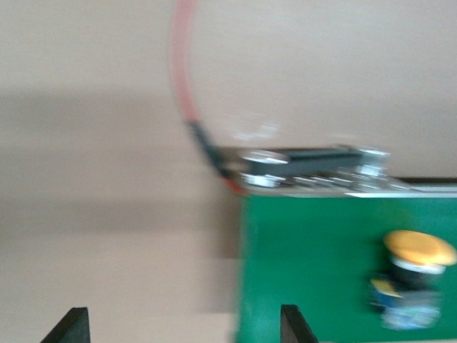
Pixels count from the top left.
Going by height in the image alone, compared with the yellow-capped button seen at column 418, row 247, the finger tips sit lower.
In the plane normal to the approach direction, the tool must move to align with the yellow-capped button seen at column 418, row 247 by 173 mm right and 11 mm up.
